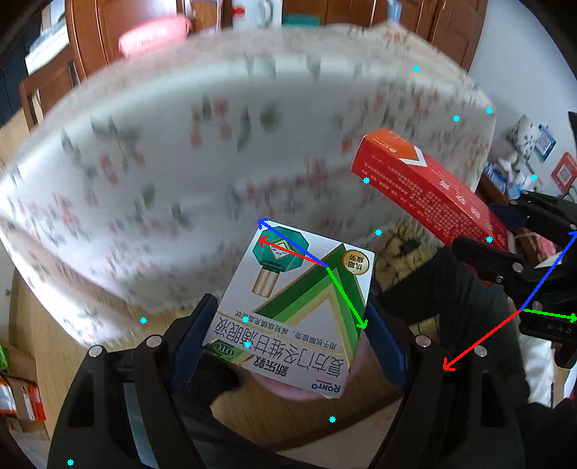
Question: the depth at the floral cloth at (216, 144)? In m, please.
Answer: It's about 0.171 meters away.

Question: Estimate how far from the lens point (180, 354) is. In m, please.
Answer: It's 0.070 meters away.

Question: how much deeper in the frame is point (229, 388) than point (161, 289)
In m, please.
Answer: 0.233 meters farther.

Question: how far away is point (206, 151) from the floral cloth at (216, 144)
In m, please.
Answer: About 0.011 meters, straight-line.

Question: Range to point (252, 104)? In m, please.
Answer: It's roughly 0.150 meters from the lens.

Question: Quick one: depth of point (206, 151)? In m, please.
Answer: About 0.174 meters from the camera.

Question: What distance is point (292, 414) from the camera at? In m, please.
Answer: It's roughly 0.559 meters from the lens.

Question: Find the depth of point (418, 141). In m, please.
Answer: 0.233 meters.

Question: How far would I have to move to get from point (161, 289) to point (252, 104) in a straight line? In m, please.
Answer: approx 0.351 meters

